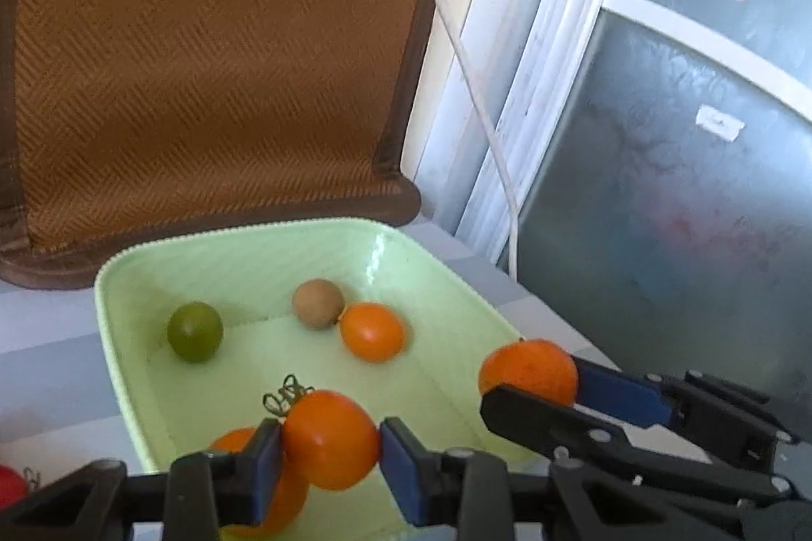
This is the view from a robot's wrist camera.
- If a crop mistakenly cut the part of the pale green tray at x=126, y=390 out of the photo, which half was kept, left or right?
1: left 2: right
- 2: right
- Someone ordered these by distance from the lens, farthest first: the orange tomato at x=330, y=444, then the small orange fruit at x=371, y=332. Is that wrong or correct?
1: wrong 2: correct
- 1: wrong
